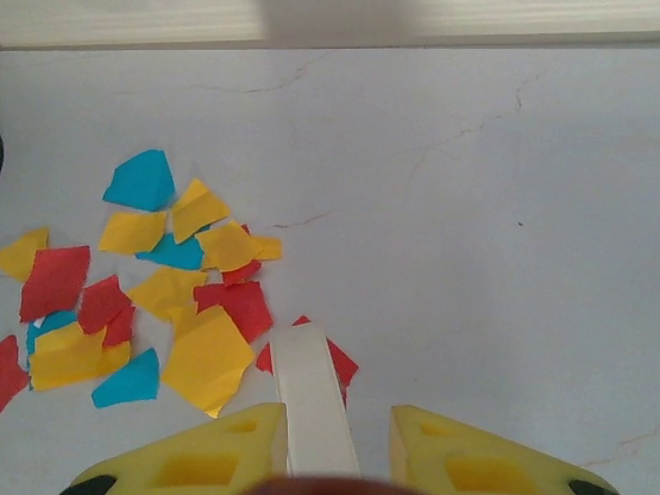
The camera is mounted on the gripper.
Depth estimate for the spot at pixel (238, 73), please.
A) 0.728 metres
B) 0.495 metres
B
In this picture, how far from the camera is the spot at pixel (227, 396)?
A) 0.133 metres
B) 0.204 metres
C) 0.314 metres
C
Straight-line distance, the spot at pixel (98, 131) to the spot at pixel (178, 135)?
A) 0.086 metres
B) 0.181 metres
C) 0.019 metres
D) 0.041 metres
A
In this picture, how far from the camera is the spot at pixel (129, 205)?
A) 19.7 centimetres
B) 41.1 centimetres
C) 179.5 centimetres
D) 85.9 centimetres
B
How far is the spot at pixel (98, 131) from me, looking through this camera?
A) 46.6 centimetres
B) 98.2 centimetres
A
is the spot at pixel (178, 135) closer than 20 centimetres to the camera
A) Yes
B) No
B
